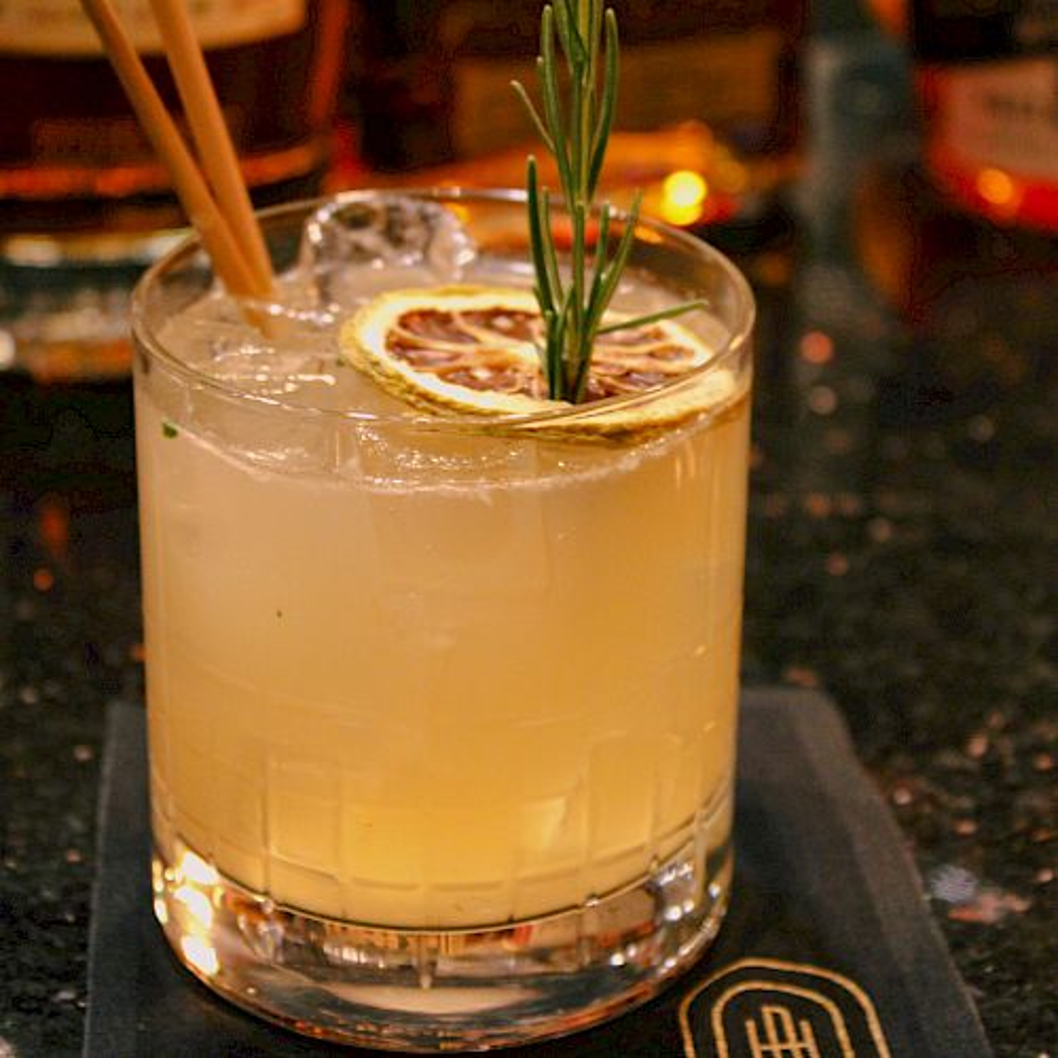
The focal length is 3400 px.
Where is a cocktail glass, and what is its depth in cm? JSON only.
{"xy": [432, 648], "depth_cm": 44.1}
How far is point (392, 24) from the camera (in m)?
0.71
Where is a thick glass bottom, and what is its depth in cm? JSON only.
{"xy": [443, 963], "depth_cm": 45.9}
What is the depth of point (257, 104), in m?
0.68
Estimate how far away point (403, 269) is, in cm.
49.9
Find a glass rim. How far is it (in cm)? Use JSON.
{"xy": [447, 415], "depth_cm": 43.7}
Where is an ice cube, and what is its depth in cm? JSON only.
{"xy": [381, 248], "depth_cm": 50.1}
